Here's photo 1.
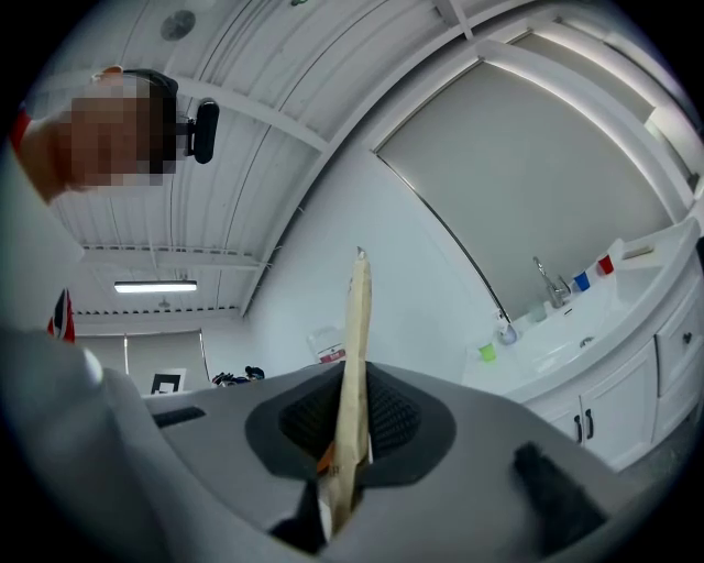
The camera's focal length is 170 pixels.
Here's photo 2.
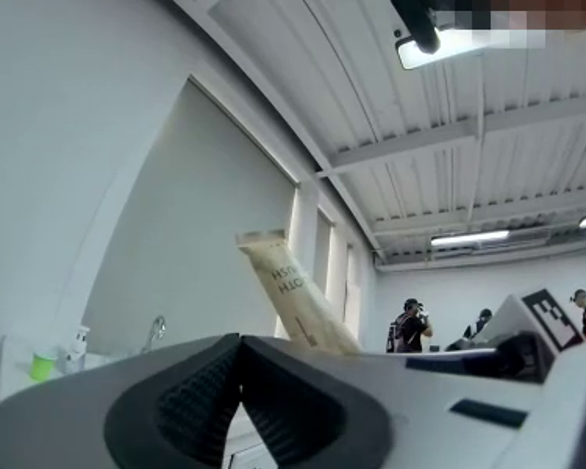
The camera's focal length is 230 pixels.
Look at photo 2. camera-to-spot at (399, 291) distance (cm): 470
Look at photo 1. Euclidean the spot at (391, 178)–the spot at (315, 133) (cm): 85
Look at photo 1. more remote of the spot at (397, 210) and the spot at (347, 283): spot at (347, 283)
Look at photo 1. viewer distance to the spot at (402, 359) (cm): 102
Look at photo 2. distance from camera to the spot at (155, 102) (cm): 95
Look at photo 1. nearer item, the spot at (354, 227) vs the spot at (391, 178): spot at (391, 178)
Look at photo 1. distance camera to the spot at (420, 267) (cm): 96
